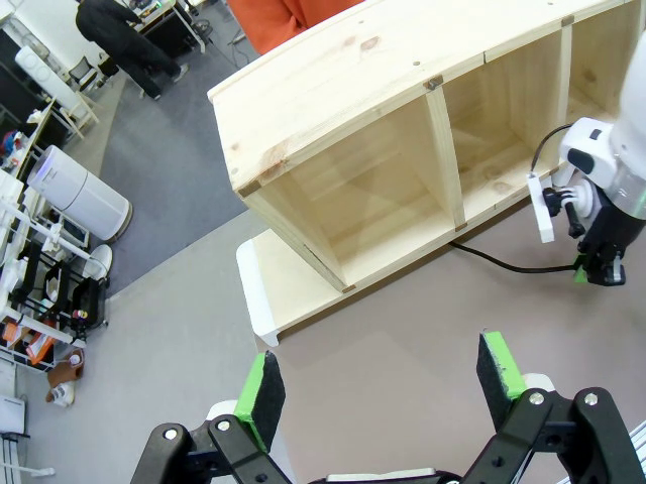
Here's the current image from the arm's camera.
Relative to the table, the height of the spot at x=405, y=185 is 6.6 centimetres.
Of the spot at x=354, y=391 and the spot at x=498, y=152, the spot at x=354, y=391 is lower.
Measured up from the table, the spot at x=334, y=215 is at 7.1 centimetres.
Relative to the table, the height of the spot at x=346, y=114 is 33.8 centimetres.
